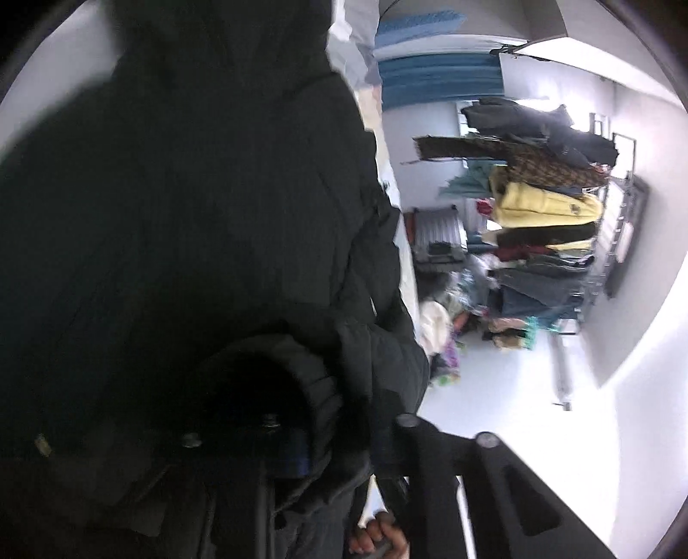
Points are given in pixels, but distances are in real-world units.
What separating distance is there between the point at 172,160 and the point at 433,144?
1382 millimetres

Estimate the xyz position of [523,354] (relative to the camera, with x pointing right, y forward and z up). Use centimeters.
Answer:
(171.9, 201.2, -50.3)

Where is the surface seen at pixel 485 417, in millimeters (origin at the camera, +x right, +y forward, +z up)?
(1211, 1813, -974)

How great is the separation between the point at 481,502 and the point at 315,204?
0.236 meters

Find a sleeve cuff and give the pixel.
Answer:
(275,387)

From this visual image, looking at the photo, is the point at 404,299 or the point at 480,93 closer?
the point at 404,299

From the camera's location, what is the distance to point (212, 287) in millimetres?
130

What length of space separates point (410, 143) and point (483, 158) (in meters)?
0.938

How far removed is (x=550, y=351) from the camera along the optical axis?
6.243ft

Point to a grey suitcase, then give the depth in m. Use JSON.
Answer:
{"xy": [439, 232], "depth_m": 1.995}

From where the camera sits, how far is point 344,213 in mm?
288

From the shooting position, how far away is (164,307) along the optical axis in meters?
0.104

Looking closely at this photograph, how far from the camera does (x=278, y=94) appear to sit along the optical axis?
0.513ft

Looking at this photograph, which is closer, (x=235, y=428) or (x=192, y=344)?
(x=235, y=428)

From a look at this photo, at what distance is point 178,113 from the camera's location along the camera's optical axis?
92 mm

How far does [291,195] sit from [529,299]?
1.868m

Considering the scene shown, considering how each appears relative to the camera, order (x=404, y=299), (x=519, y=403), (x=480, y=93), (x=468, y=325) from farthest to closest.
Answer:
(x=468, y=325), (x=519, y=403), (x=480, y=93), (x=404, y=299)

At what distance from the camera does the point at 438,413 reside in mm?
1986

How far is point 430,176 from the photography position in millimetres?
2005
